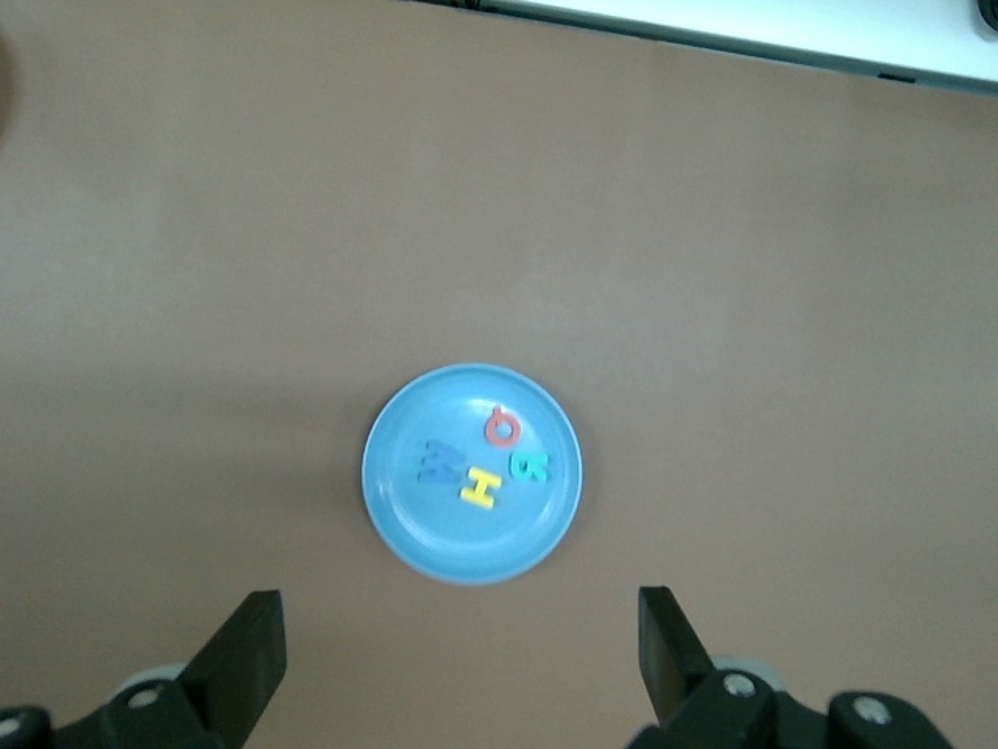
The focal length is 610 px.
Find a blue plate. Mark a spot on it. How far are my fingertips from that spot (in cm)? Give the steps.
Where the fingertips would meet: pixel (462, 596), depth ~ 16.4 cm
Blue plate: pixel (473, 456), depth ~ 56.0 cm
Forward = object depth - fingertip depth = 56.0 - 16.4 = 39.6 cm
Right of the fingertips ~ -1.6 cm
Down from the fingertips ~ 1.4 cm
Distance = sqrt(forward**2 + right**2 + down**2) = sqrt(39.6**2 + (-1.6)**2 + 1.4**2) = 39.7 cm
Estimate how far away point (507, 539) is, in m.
0.560
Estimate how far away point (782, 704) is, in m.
0.101
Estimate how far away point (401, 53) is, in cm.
55.5
